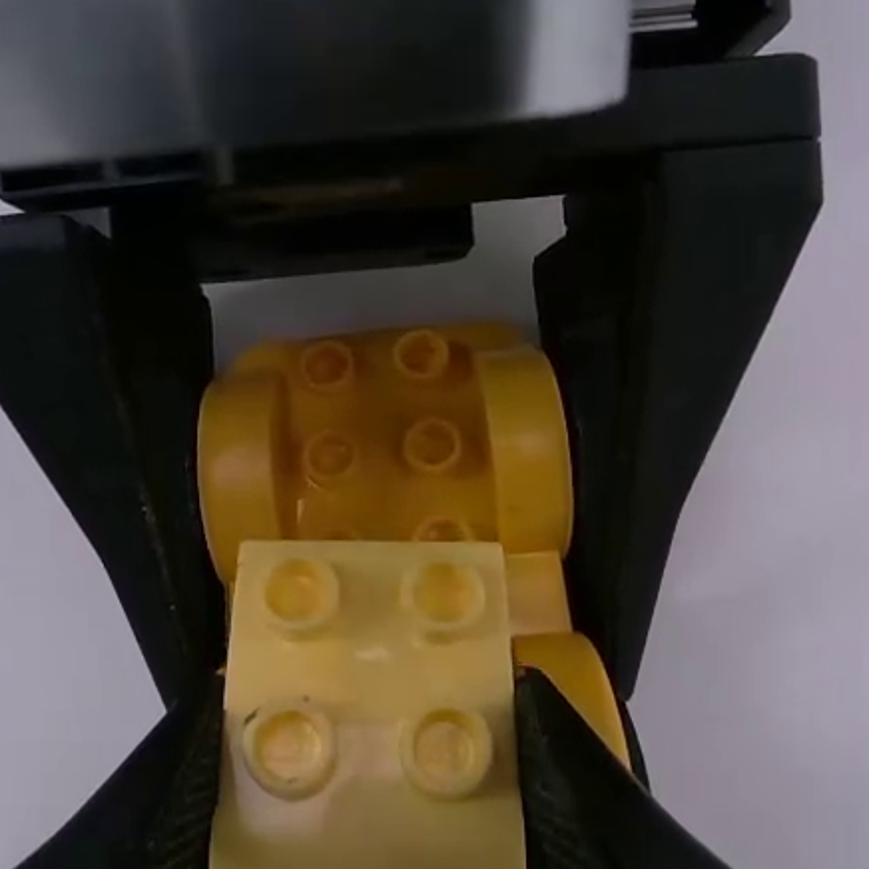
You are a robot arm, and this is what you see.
Give the depth of the light yellow block near (369, 766) relative to the camera. Roughly is fine. -> 8 centimetres
